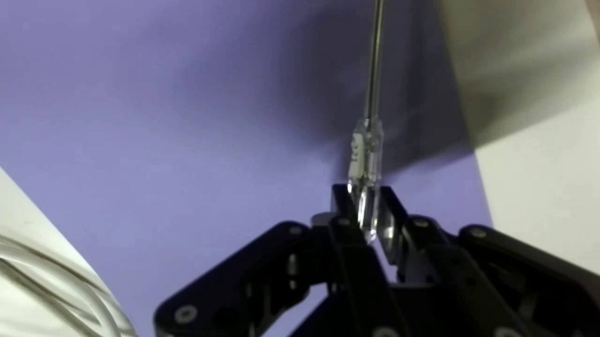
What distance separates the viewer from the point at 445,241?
0.116m

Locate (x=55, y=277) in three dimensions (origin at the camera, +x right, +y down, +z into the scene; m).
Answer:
(-0.174, 0.076, 0.242)

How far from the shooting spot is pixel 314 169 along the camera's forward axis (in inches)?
7.52

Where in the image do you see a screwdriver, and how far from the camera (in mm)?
[370, 122], 167 mm

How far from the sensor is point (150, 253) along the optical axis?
0.230 metres

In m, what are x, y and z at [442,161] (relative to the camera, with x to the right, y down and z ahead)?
(0.075, -0.005, 0.183)

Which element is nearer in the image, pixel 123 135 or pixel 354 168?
pixel 354 168

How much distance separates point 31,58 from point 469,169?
0.236 metres

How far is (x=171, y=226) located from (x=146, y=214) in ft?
0.055

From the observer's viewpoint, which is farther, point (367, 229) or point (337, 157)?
point (337, 157)

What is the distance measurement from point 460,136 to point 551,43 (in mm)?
54

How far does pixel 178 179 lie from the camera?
0.202m

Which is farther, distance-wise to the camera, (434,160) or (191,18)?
(434,160)

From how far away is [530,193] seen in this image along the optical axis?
186 millimetres

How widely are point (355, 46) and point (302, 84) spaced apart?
0.031 m

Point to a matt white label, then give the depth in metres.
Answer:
(356, 157), 0.165 metres

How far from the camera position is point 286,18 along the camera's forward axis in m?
0.157

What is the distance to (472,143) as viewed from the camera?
6.96 inches

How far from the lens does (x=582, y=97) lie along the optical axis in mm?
161
